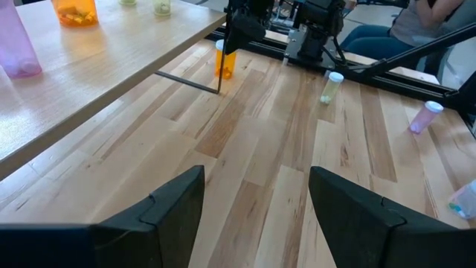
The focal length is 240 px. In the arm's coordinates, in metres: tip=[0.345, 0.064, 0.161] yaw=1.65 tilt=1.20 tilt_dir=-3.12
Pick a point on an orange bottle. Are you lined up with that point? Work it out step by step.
Orange bottle: at (76, 13)
Where the gripper would land, going straight down: below the image
Error right in the image ≈ -0.188 m
Error up in the image ≈ 0.213 m
Image right, in the arm's axes = (cos(yaw), sin(yaw)) = (cos(1.65), sin(1.65)) = (-0.079, 0.997)
Image up, in the arm's axes = (-sin(yaw), cos(yaw)) = (-0.997, -0.079)
Move = error right × image right + error up × image up = -0.188 × (-0.079, 0.997) + 0.213 × (-0.997, -0.079) = (-0.198, -0.204) m
Target = tip + move = (0.345, 0.064) + (-0.198, -0.204) = (0.147, -0.140) m
Distance to move = √((-0.198)² + (-0.204)²) = 0.284 m
Lined up (within 0.02 m)? 0.284 ≥ 0.02, so no
